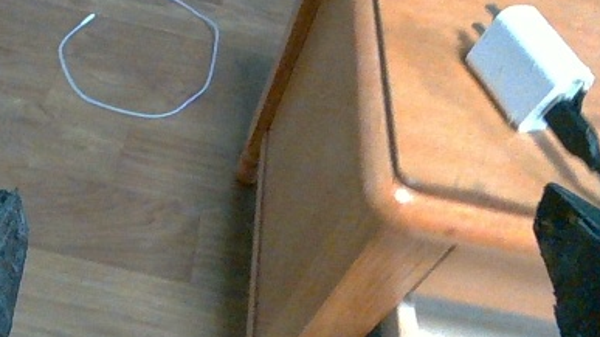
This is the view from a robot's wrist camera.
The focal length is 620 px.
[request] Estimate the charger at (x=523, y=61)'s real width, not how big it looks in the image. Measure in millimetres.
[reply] 40 millimetres
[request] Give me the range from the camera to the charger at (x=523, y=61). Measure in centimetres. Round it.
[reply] 28 centimetres
